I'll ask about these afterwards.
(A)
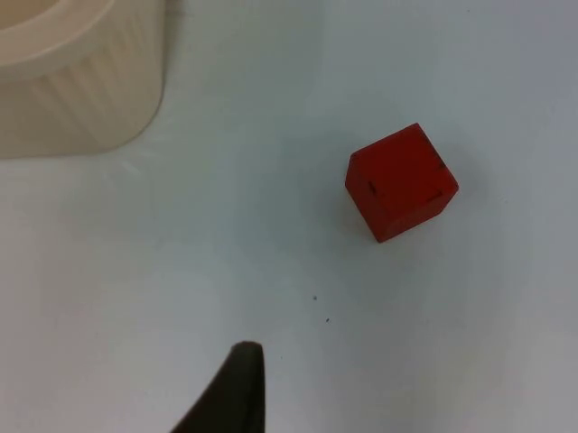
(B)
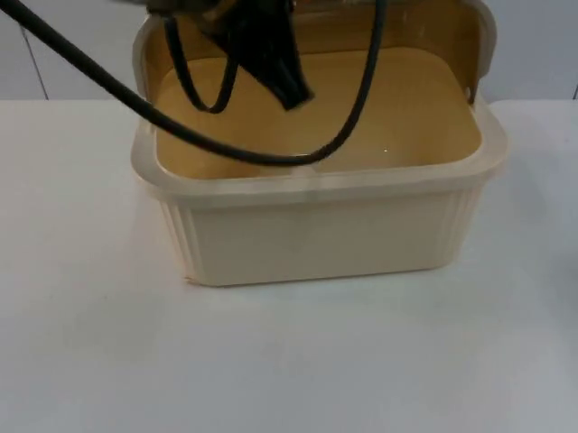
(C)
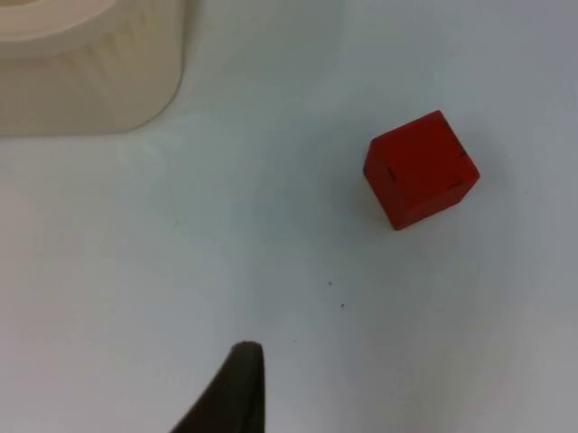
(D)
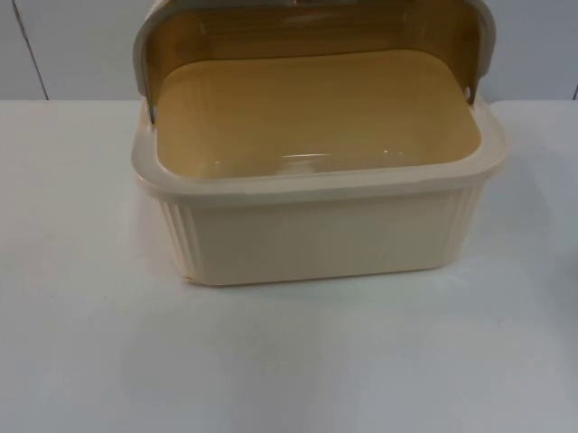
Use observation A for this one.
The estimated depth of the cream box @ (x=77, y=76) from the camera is 29.9 cm.
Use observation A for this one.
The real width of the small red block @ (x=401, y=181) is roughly 6.7 cm.
